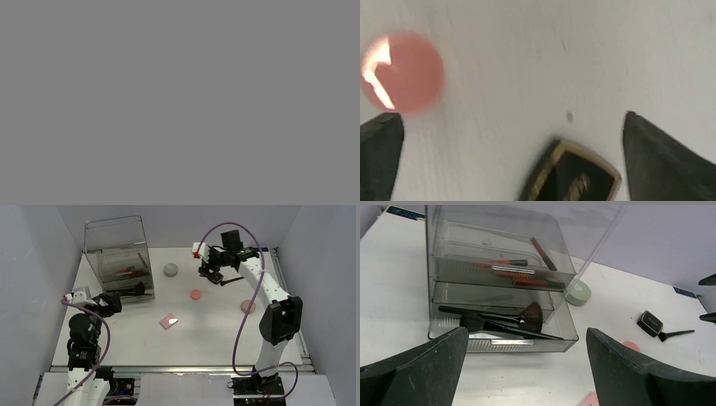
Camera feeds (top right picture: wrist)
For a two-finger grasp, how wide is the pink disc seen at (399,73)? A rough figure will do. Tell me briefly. Best guess: 0.05 metres.
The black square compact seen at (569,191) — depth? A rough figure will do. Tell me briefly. 0.36 metres or so.
